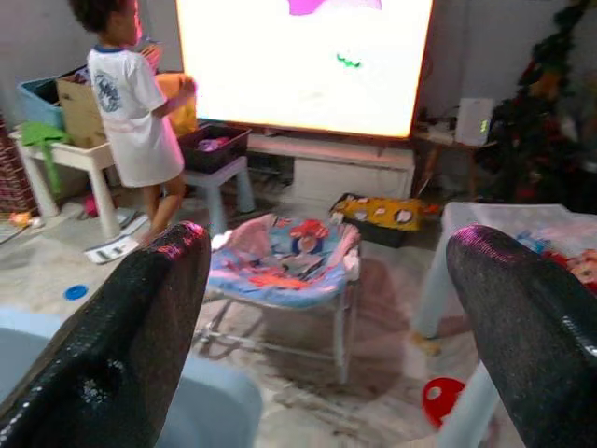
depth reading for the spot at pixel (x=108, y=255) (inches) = 58.3
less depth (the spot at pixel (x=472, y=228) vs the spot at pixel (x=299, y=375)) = spot at pixel (x=472, y=228)
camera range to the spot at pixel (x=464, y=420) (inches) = 26.5
